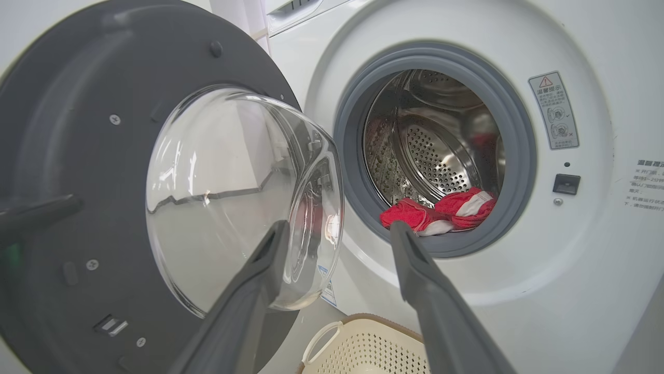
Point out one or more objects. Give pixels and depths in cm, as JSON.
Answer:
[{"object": "basket", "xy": [363, 343], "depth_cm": 53.0}]

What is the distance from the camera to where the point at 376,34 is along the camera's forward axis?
14.17 inches

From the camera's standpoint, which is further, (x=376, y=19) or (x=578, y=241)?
(x=376, y=19)

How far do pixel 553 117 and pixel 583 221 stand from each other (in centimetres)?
11.6

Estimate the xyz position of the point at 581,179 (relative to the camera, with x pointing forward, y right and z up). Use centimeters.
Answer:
(25.3, 26.3, 0.4)

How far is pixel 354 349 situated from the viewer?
0.531 m

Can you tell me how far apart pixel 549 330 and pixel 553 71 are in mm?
310

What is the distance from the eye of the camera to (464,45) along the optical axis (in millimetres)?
289

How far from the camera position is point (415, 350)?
0.459 m

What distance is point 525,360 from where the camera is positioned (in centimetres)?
34.4

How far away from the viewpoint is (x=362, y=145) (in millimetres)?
530

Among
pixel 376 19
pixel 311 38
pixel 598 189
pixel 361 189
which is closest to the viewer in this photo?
pixel 598 189

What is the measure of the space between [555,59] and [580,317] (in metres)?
0.289

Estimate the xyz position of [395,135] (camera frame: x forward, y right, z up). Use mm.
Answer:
(718, 188, 136)

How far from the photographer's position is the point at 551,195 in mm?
278

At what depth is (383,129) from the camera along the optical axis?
0.677 m

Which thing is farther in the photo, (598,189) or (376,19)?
(376,19)

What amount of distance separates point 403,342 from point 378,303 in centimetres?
8.8
